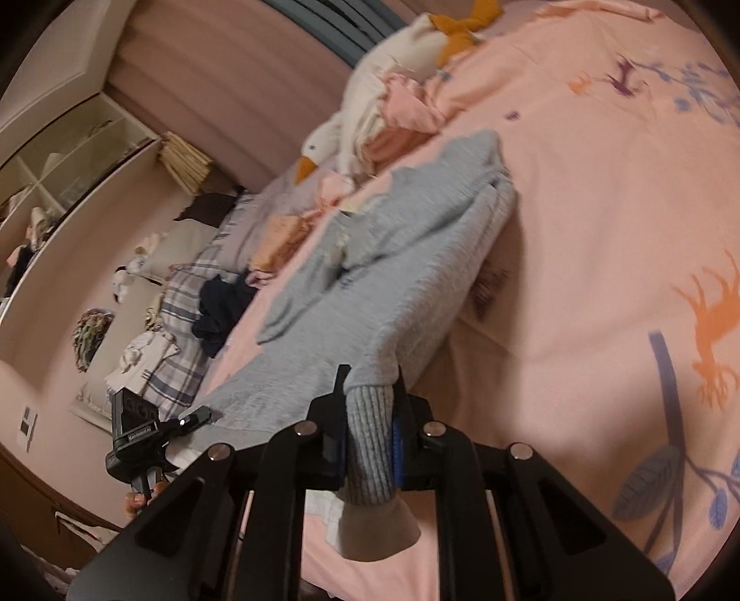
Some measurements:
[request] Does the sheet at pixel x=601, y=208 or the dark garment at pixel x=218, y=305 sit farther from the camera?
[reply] The dark garment.
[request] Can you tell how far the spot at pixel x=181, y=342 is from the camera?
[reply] 80.8cm.
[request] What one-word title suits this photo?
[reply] Laundry
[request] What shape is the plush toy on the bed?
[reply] It is shaped like a goose or duck.
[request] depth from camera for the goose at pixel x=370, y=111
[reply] 45.5cm.
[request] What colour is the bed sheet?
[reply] Peachy pink
